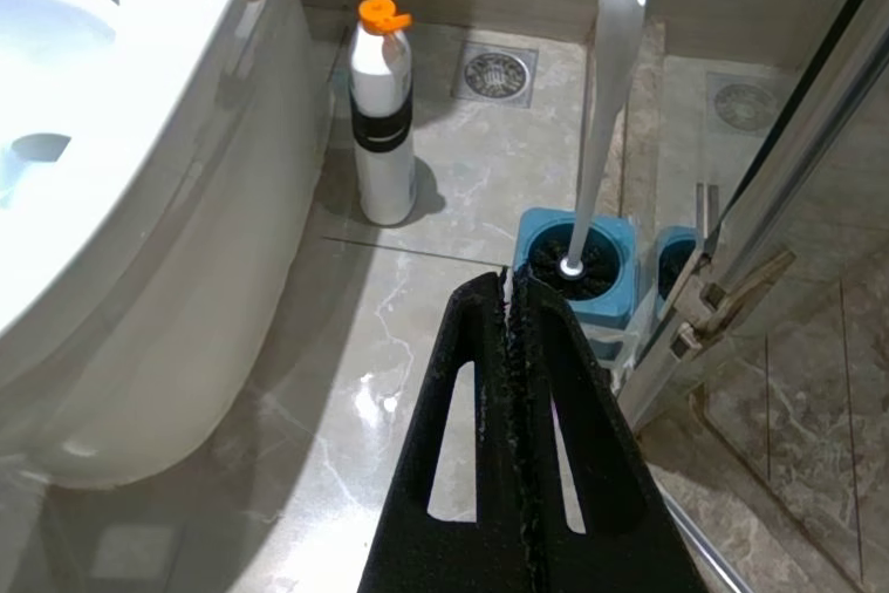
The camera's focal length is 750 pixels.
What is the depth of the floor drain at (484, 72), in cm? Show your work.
True size ≈ 9.5 cm
Endpoints: (458, 69), (532, 79)
Size in the image = √((532 - 458)² + (79 - 69)²) = 75 px
Depth = focal length × true size / size in the image = 750 × 9.5 / 75 = 95.0 cm
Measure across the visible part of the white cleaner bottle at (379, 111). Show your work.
True size ≈ 5.5 cm
Endpoints: (352, 112), (411, 110)
Size in the image = √((411 - 352)² + (112 - 110)²) = 59 px
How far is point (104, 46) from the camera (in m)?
0.549
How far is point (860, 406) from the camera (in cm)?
71.2
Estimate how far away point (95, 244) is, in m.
0.376
